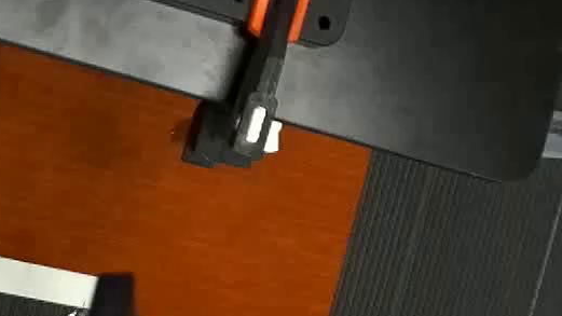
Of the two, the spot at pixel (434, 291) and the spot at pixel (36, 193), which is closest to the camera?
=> the spot at pixel (36, 193)
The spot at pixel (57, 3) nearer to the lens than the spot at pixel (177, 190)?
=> yes
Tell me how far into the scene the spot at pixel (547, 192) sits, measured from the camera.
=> 150 centimetres
